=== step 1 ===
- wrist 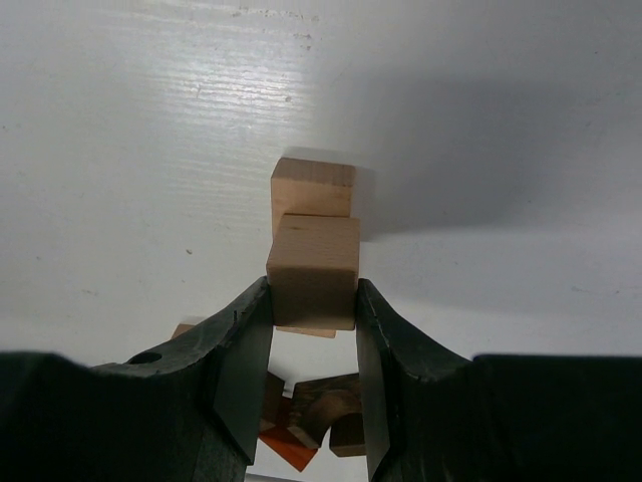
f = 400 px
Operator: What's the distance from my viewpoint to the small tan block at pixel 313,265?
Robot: 12.5 cm.
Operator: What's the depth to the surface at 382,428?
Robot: 6.9 cm.
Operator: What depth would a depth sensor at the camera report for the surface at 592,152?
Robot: 13.4 cm.
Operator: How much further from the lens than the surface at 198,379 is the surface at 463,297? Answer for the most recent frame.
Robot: 12.0 cm.
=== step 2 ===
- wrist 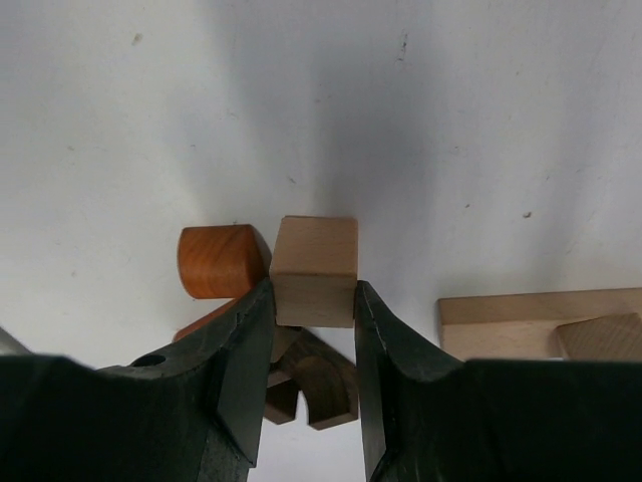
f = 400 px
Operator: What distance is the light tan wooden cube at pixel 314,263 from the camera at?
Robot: 13.5 cm.
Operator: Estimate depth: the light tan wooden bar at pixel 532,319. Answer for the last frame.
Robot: 16.4 cm.
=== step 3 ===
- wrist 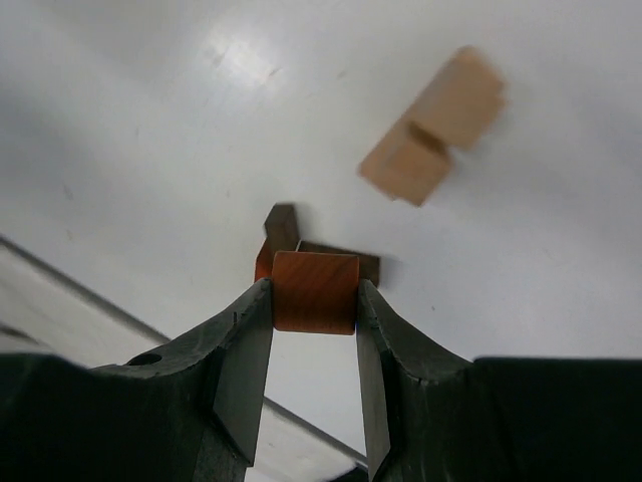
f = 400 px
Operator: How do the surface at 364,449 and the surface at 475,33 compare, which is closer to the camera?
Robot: The surface at 475,33.
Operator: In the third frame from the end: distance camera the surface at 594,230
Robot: 15.4 cm.
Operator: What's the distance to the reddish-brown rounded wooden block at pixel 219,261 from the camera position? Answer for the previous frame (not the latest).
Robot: 15.4 cm.
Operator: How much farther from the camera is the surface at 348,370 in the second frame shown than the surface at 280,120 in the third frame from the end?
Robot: 7.4 cm.
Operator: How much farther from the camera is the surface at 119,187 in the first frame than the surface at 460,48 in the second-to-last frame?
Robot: 6.1 cm.
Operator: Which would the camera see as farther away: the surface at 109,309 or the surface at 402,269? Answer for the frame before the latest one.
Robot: The surface at 109,309.
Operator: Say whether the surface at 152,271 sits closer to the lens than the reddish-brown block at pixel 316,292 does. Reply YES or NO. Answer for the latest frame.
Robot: NO.
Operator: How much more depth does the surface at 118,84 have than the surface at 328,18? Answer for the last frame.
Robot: 3.4 cm.
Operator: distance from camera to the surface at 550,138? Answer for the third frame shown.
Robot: 23.0 cm.
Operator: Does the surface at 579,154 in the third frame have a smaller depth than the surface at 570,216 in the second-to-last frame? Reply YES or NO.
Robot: NO.
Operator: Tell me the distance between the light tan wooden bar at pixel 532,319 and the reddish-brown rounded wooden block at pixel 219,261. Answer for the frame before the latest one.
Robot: 13.1 cm.
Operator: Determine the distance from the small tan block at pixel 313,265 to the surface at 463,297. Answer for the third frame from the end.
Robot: 9.4 cm.
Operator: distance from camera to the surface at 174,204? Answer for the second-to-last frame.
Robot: 15.4 cm.
